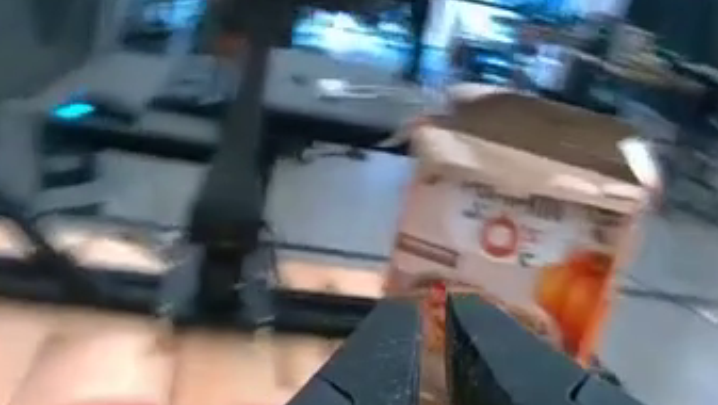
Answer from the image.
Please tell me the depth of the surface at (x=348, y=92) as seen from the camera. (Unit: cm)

approx. 137.5 centimeters

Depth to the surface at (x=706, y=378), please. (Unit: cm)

approx. 264.9 centimeters

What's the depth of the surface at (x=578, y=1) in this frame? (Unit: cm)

approx. 500.6 centimeters

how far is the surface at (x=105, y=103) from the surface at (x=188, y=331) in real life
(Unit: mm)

approx. 600 millimeters

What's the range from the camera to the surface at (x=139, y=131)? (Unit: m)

approx. 1.181 meters

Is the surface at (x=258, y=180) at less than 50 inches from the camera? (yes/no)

yes

